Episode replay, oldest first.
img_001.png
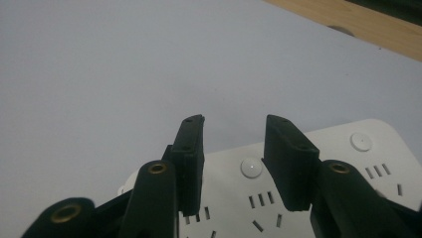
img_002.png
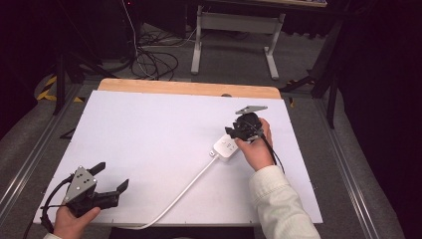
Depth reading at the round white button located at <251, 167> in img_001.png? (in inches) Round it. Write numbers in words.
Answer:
Six inches
